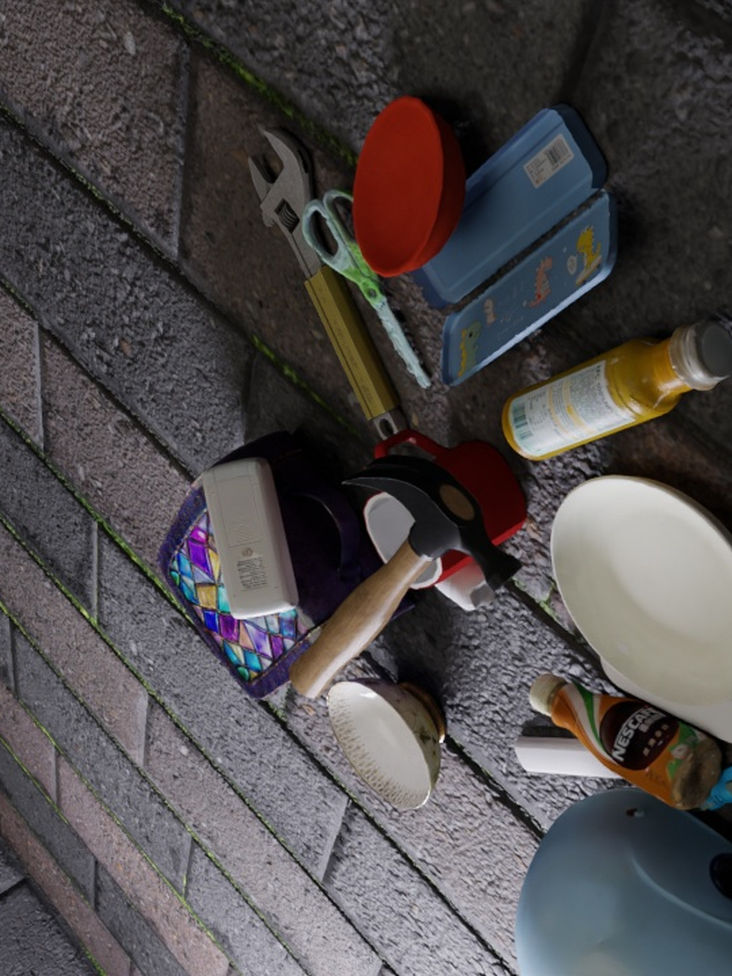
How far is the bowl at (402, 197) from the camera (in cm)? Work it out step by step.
Edge pixels: (408, 95), (408, 272)
True size: about 12.3 cm
Size in pixels = 272 - 95 = 177 px
Focal length: about 1240 px
Distance = focal length * true size / size in pixels = 1240 * 12.3 / 177 = 86.2 cm
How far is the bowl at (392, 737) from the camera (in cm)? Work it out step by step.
Edge pixels: (394, 682), (394, 807)
True size: about 12.2 cm
Size in pixels = 807 - 682 = 125 px
Distance = focal length * true size / size in pixels = 1240 * 12.2 / 125 = 121.0 cm
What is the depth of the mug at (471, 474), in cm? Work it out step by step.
Edge pixels: (393, 434), (464, 565)
True size: about 11.7 cm
Size in pixels = sqrt((464 - 393)^2 + (565 - 434)^2) = 149 px
Distance = focal length * true size / size in pixels = 1240 * 11.7 / 149 = 97.4 cm
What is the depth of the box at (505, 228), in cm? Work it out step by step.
Edge pixels: (568, 107), (445, 385)
True size: about 20.8 cm
Size in pixels = sqrt((568 - 445)^2 + (385 - 107)^2) = 304 px
Distance = focal length * true size / size in pixels = 1240 * 20.8 / 304 = 84.8 cm
